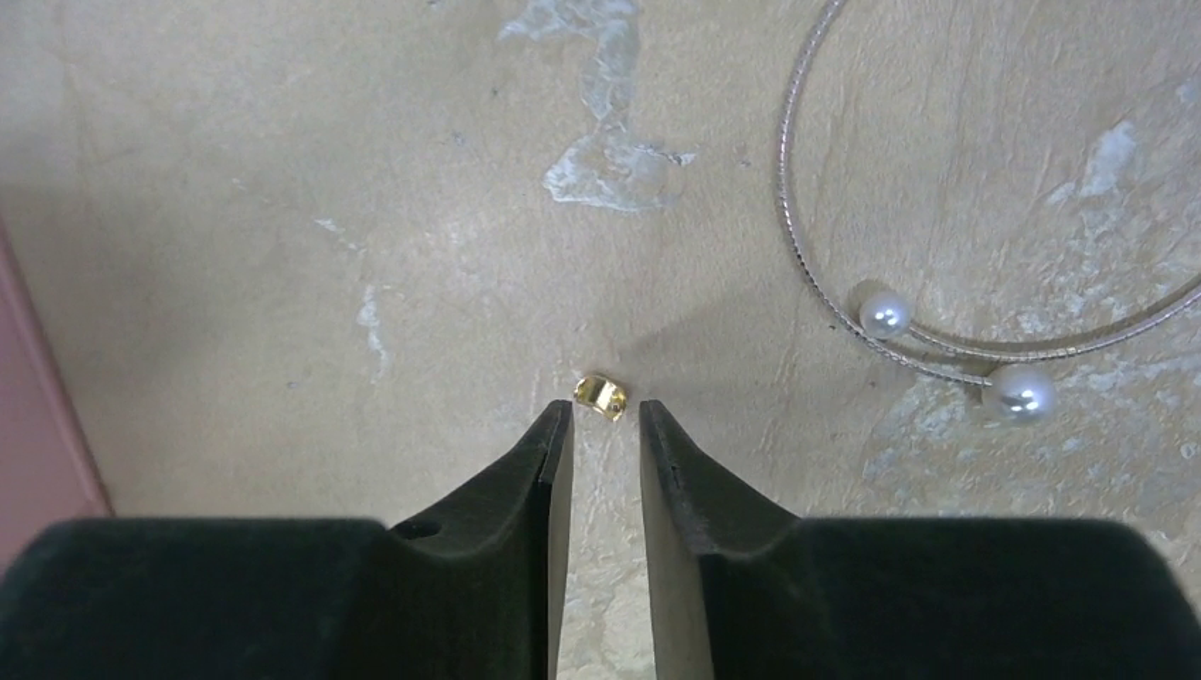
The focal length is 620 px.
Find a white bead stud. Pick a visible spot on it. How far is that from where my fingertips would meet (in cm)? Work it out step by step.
Where the fingertips would meet: at (605, 413), depth ~ 15.0 cm
White bead stud: at (1019, 395), depth ~ 14.7 cm
Forward = object depth - fingertip depth = 14.7 - 15.0 = -0.3 cm
Right of the fingertips ~ 10.0 cm
Down from the fingertips ~ -0.4 cm
Total distance = sqrt(forward**2 + right**2 + down**2) = sqrt((-0.3)**2 + 10.0**2 + (-0.4)**2) = 10.0 cm
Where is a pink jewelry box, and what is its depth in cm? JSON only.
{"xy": [51, 492], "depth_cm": 19.5}
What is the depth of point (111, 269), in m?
0.185
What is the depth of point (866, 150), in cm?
14.3
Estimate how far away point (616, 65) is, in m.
0.146
